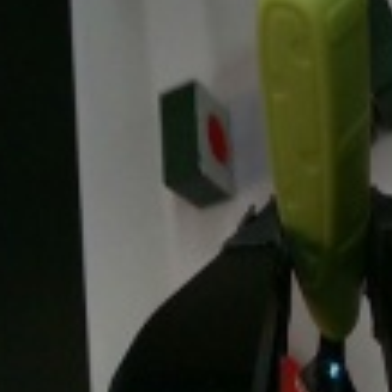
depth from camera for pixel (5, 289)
around 355 mm
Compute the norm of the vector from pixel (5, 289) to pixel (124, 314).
around 87 mm
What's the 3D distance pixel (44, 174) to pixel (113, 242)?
around 66 mm
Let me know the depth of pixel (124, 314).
around 307 mm
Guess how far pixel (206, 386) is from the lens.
around 75 mm
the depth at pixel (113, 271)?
around 316 mm
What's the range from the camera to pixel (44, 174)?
around 359 mm
